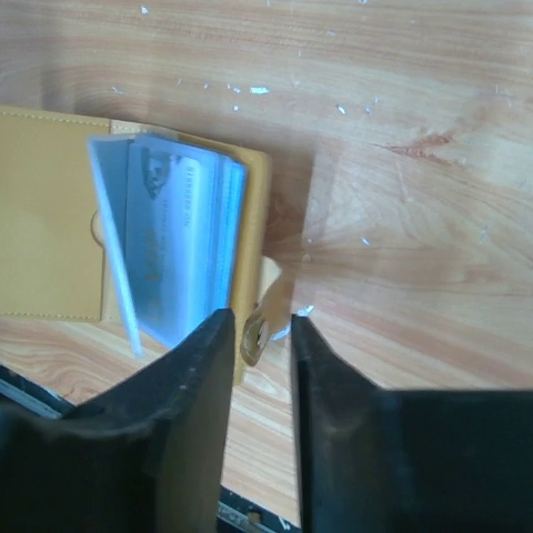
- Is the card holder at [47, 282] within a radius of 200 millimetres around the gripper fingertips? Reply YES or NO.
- YES
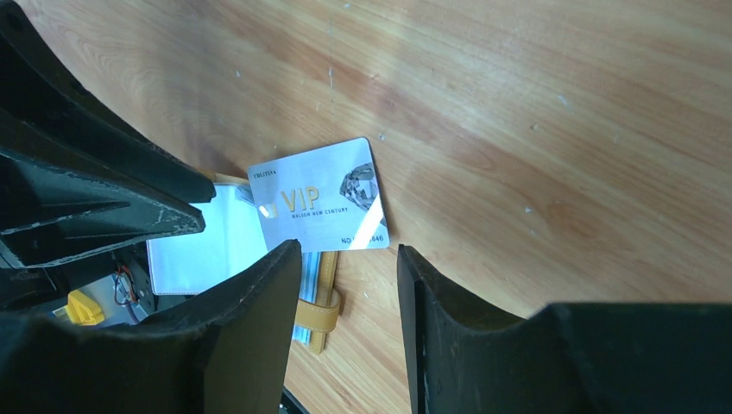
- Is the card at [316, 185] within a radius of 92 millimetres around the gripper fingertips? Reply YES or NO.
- YES
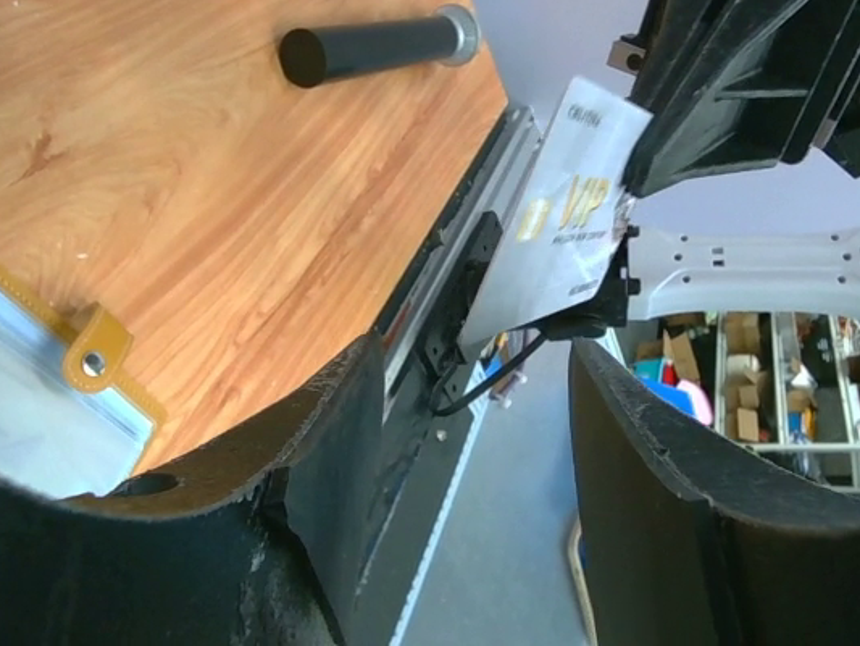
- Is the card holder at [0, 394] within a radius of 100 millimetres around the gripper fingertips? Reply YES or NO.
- NO
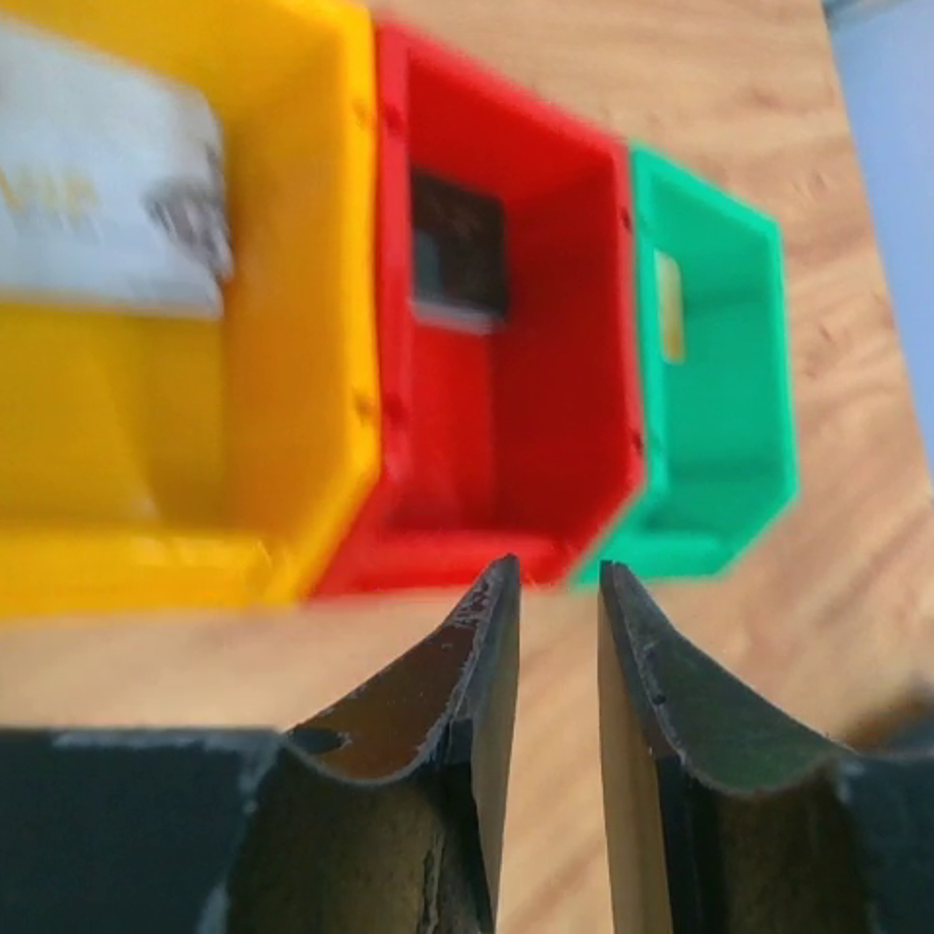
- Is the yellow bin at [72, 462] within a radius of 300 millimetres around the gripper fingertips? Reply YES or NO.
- YES
